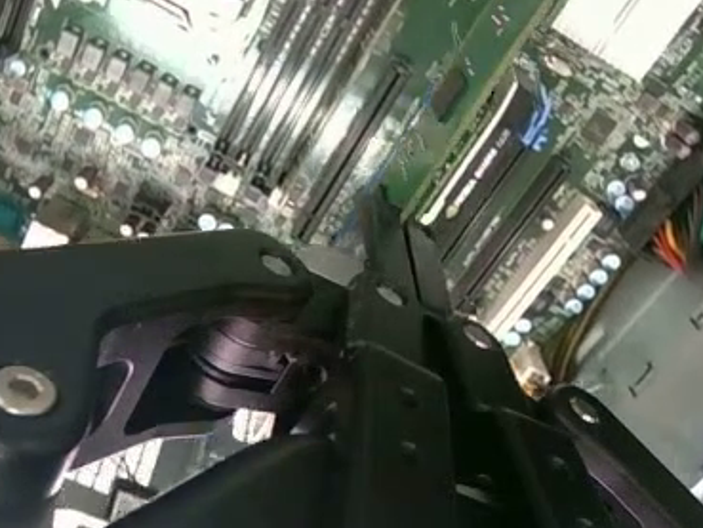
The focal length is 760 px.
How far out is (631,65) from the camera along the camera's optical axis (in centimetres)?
30.0

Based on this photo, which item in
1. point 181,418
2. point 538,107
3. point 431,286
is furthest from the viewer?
point 538,107

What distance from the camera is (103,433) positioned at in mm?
95

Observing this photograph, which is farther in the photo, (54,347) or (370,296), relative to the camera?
(370,296)

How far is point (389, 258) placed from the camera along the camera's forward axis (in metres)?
0.145

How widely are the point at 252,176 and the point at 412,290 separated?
0.656 ft

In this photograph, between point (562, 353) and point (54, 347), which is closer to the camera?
point (54, 347)

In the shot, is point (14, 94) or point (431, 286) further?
point (14, 94)

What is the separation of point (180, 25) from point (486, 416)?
9.53 inches

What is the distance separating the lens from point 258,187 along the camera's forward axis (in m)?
0.331

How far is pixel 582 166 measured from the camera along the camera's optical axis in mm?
331

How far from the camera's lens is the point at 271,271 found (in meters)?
0.115

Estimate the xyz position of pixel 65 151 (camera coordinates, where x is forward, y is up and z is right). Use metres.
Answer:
(0.329, 0.049, -0.125)

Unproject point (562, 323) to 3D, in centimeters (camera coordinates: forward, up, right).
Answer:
(36.8, -2.9, 10.3)

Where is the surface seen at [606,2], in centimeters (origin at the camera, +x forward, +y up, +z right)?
(29.0, 9.9, 9.7)

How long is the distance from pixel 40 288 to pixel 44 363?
0.041 ft

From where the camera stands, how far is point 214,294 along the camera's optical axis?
0.340 feet

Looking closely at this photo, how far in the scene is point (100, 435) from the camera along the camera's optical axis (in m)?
0.095

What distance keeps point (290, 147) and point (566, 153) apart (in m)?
0.119

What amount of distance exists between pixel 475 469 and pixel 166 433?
44mm

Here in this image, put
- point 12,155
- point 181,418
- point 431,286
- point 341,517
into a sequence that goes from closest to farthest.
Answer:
point 341,517
point 181,418
point 431,286
point 12,155

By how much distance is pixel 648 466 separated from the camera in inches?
4.57

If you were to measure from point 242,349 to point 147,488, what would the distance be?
16.7 centimetres
